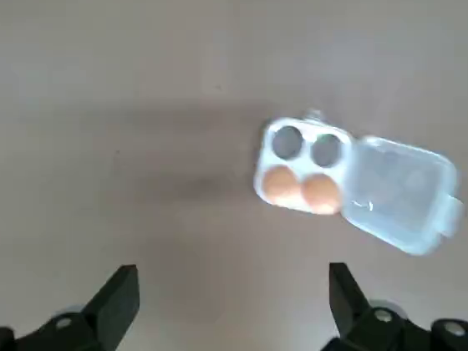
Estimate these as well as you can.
[request] How far in front of the end effector tip, along its axis, is the egg at <321, 192>, in mm?
[reply] 205 millimeters.
[request] Before grasping the egg at <321, 192>, does the gripper need to go left? (Y/N)
[reply] N.
